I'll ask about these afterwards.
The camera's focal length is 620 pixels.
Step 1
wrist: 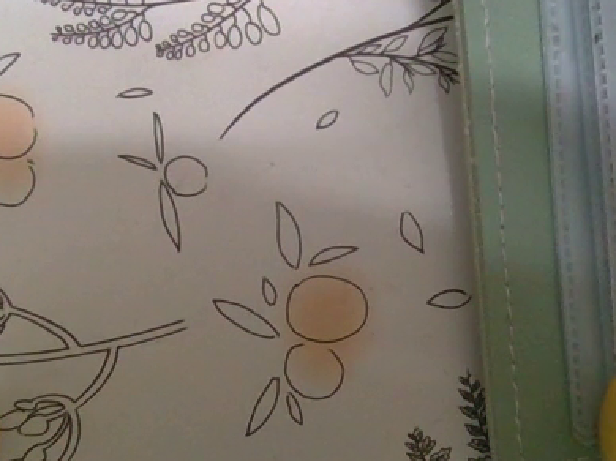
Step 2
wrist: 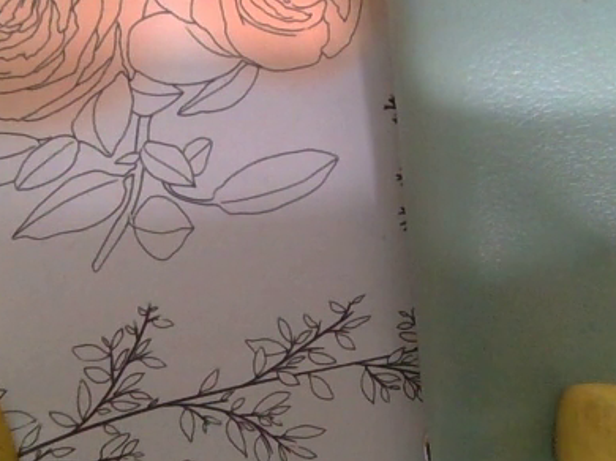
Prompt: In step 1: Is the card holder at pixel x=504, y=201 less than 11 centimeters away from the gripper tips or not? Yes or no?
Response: Yes

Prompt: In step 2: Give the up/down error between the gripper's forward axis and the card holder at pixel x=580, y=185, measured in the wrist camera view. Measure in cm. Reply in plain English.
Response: Just 3.4 centimeters up.

